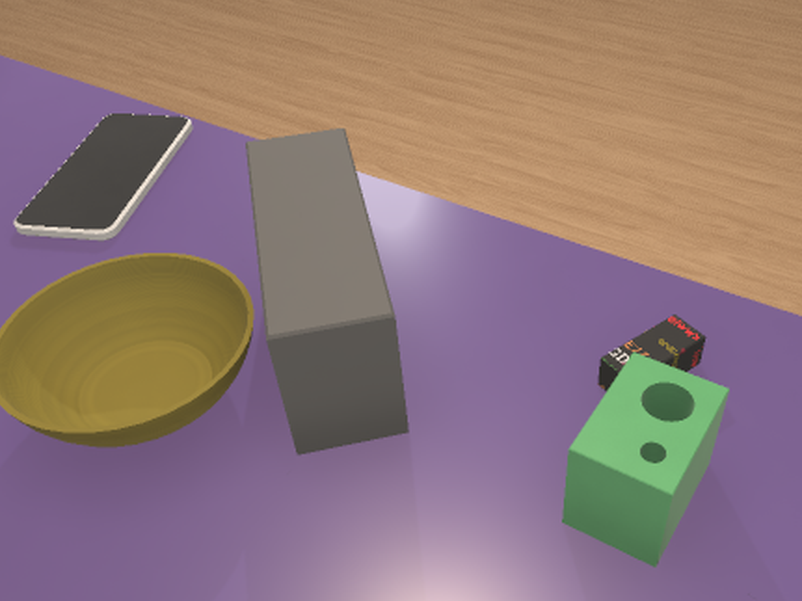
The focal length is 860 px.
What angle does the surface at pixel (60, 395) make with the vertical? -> 48°.
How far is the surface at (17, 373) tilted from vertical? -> 26°.
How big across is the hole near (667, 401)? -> 2.3 cm.
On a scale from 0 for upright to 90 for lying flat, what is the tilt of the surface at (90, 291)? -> 23°.
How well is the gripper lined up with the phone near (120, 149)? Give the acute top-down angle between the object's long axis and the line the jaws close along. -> 82°.
